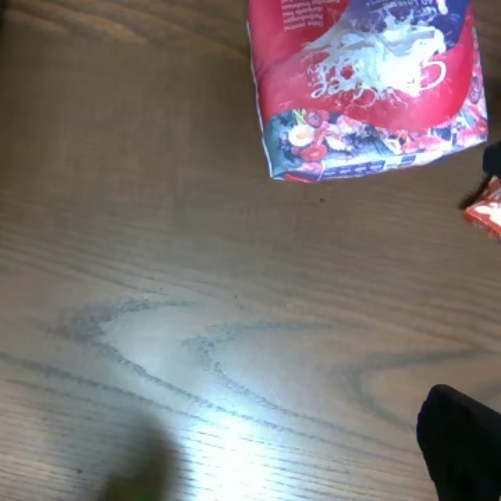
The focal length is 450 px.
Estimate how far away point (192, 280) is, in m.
0.339
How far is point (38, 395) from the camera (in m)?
0.352
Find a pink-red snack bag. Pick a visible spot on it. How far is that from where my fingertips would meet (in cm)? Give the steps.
Where the fingertips would meet: pixel (196, 411), depth ≈ 9.5 cm
Pink-red snack bag: pixel (369, 68), depth ≈ 26.2 cm
Forward = object depth − fingertip depth = 26.2 − 9.5 = 16.7 cm
Right of the fingertips ≈ 9.9 cm
Down from the fingertips ≈ -14.0 cm
Distance = √(forward² + right² + down²) = √(16.7² + 9.9² + (-14.0)²) = 23.9 cm
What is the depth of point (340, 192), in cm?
32.8
